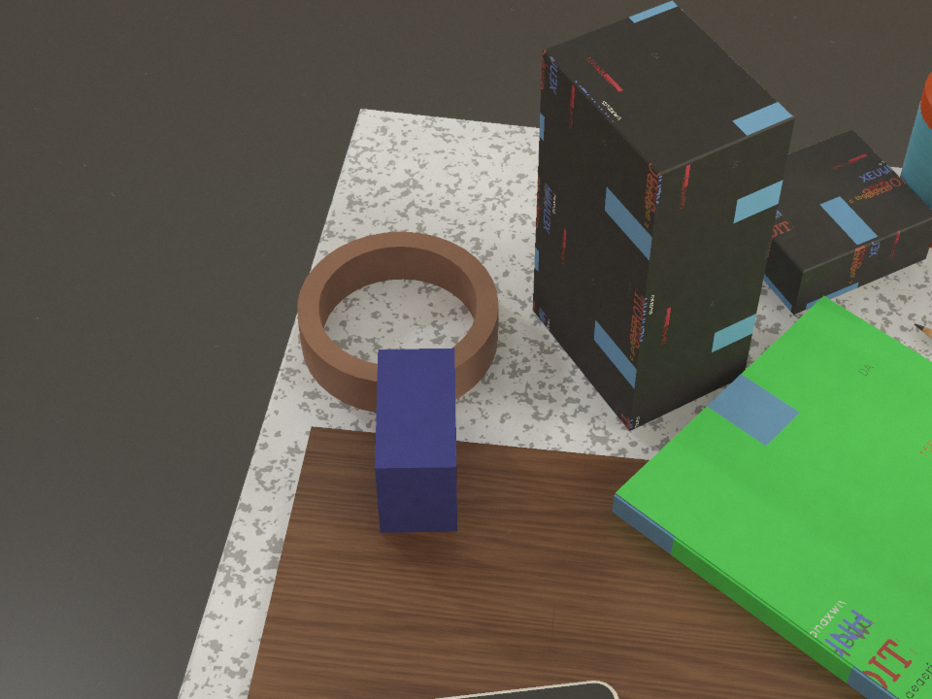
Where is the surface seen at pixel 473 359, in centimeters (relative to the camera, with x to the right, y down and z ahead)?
(0.3, 0.5, 76.8)

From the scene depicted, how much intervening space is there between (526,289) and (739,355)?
0.117 meters

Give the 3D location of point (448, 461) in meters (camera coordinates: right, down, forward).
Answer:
(-0.008, 0.047, 0.693)

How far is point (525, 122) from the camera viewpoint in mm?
1921

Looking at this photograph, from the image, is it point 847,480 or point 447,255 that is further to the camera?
point 447,255

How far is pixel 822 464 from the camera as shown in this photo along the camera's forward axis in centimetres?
73.4

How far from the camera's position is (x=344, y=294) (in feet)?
2.687

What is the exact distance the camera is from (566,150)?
70.5cm

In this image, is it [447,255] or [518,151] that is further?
[518,151]

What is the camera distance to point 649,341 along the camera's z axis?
72.0cm

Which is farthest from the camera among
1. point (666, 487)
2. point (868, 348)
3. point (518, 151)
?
point (518, 151)

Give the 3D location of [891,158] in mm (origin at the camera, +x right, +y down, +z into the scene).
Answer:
(488, -219, 1879)

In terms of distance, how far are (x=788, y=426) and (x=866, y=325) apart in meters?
0.075

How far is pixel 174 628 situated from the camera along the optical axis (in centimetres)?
149.1

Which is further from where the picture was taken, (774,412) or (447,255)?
(447,255)

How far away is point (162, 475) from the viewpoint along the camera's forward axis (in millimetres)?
1600

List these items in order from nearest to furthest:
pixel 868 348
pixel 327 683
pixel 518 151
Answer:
pixel 327 683 → pixel 868 348 → pixel 518 151

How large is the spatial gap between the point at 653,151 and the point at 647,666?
0.214 meters

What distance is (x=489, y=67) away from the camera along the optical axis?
6.512ft

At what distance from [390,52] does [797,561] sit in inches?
55.05

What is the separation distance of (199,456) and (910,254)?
37.00 inches

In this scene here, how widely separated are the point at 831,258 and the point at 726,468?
129 mm

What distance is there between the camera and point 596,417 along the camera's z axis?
2.532 feet
